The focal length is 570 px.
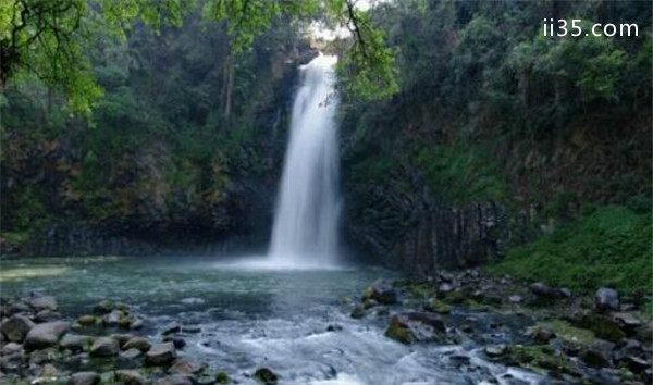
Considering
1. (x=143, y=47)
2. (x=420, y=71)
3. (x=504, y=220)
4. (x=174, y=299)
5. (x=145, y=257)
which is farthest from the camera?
(x=143, y=47)

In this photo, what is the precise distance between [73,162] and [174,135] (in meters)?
5.81

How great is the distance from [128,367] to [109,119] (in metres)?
25.3

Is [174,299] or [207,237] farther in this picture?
[207,237]

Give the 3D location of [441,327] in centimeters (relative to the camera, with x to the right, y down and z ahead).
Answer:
(244, 288, 1209)

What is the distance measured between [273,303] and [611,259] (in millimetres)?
9439

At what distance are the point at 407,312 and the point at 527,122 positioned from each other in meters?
11.5

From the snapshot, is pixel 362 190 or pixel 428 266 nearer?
pixel 428 266

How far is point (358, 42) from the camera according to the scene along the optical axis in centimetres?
665

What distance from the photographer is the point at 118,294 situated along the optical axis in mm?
17000

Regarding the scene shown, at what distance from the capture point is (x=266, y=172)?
32.4 metres

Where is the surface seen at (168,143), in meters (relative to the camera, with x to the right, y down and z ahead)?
(-9.18, -2.87, 32.97)

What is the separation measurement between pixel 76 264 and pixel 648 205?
21810 mm

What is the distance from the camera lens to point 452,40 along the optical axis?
978 inches

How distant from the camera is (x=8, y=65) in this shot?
605 cm

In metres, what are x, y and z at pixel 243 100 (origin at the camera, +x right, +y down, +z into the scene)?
(-5.15, -5.69, 35.19)

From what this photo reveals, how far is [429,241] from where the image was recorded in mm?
22812

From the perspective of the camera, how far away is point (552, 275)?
16.6 m

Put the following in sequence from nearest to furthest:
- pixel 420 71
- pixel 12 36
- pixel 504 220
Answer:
pixel 12 36 → pixel 504 220 → pixel 420 71

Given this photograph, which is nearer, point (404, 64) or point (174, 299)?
point (174, 299)

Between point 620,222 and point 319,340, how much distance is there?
409 inches

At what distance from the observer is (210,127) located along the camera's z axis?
34188mm

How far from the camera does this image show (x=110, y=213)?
29875 mm
